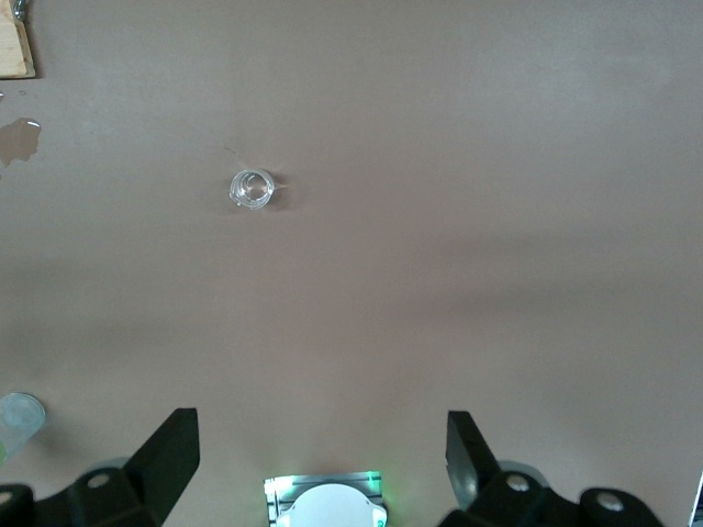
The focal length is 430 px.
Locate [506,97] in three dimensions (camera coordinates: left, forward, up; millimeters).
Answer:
(-203, 562, 224)

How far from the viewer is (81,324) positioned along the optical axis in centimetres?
62.2

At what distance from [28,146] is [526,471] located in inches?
35.87

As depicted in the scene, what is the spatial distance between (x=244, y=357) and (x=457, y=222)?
377 millimetres

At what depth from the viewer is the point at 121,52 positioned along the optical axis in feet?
1.719

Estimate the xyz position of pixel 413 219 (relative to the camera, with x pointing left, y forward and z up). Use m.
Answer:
(-0.084, 0.602, 0.066)

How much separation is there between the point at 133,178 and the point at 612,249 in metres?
0.691

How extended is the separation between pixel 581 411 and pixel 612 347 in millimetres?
122

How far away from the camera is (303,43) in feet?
1.743

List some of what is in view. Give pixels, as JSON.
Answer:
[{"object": "ring-shaped glass cup", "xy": [252, 189]}]

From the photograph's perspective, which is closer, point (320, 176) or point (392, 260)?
point (320, 176)

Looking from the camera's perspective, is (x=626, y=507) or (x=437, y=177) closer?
(x=626, y=507)

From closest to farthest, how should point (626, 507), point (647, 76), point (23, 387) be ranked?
point (626, 507), point (647, 76), point (23, 387)

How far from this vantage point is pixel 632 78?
562mm

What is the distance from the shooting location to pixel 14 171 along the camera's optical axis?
1.829ft

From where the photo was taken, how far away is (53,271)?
0.597 metres

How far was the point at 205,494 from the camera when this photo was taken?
2.355 feet

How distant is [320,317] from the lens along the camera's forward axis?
0.636 metres
